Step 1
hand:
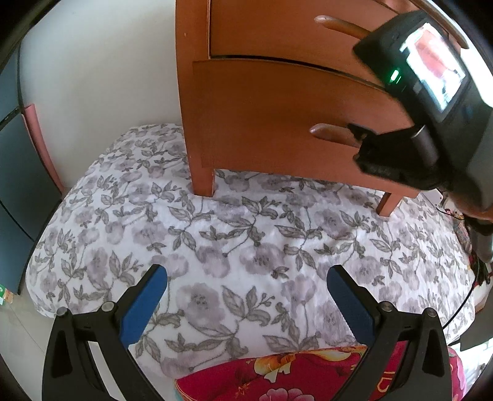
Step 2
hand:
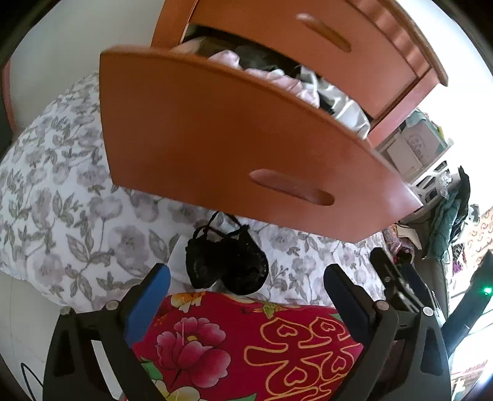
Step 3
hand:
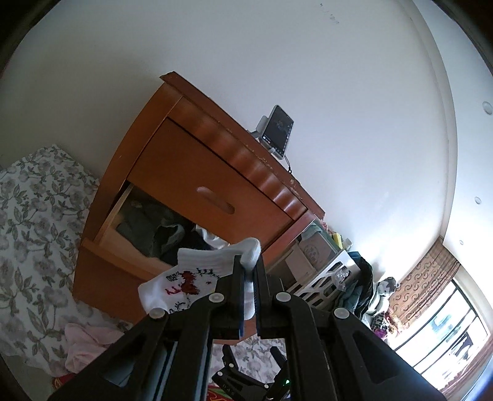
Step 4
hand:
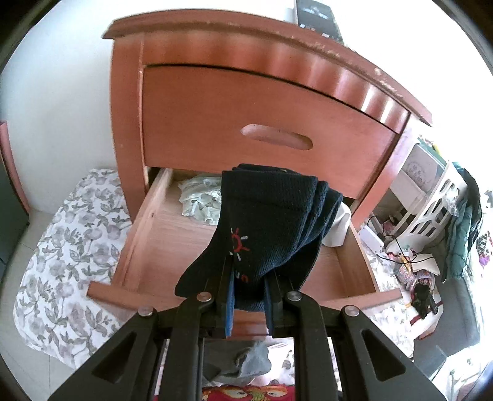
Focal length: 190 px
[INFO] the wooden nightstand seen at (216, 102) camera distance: 21.6 cm
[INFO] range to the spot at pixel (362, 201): 33.6 cm
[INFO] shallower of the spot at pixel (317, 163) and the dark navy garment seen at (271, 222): the dark navy garment seen at (271, 222)
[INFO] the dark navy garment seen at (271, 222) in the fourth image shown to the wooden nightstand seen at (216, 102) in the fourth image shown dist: 20.0 cm
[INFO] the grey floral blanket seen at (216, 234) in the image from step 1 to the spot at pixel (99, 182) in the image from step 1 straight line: 38.9 cm
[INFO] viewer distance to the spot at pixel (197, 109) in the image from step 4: 22.1 cm
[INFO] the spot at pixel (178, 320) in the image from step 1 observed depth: 22.8 cm
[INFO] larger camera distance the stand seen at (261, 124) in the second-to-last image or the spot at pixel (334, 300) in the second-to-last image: the spot at pixel (334, 300) in the second-to-last image
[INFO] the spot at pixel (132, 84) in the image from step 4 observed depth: 17.5 cm
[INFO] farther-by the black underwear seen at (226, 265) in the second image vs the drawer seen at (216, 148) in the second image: 13.0 cm
